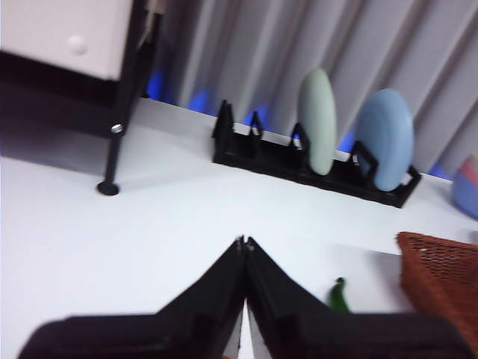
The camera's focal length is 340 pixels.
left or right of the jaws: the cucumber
Right

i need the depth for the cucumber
About 16 inches

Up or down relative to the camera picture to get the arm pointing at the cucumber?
Down

